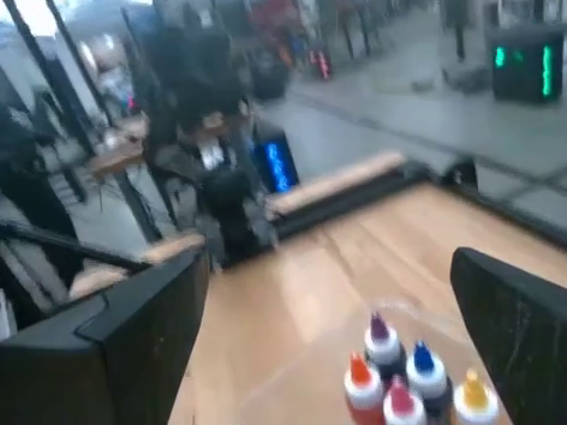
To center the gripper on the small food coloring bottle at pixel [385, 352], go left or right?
Right.
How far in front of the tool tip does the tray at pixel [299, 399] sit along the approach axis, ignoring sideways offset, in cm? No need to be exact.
21 centimeters.
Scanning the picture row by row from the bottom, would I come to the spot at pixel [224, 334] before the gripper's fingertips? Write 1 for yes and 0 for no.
1.
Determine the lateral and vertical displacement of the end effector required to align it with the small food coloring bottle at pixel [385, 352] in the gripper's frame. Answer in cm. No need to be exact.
Right 6 centimeters / down 16 centimeters.
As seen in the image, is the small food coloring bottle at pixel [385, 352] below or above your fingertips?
Below.
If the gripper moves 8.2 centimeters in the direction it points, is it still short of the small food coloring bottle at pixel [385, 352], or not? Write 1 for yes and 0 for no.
1
